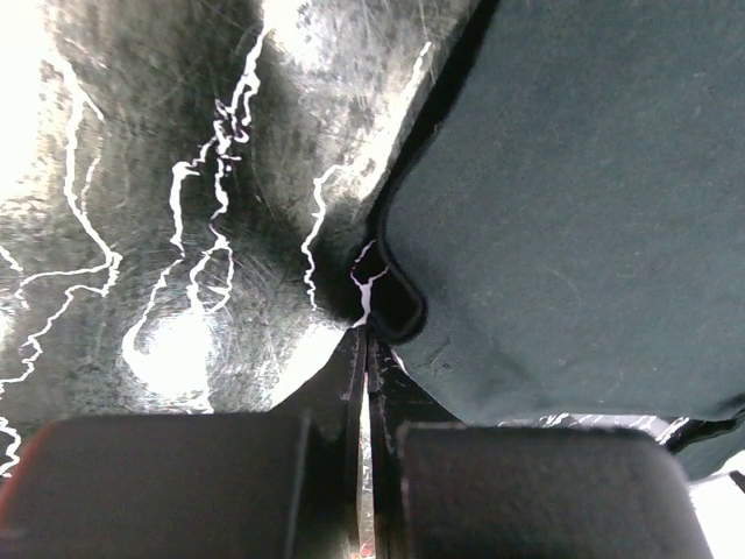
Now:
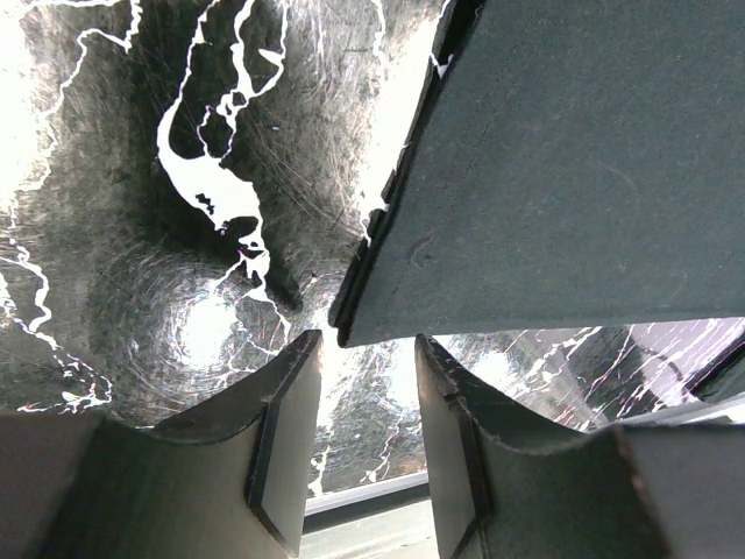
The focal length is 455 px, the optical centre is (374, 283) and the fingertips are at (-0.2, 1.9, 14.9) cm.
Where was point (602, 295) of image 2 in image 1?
[542, 385]
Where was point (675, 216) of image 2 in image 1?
[614, 320]
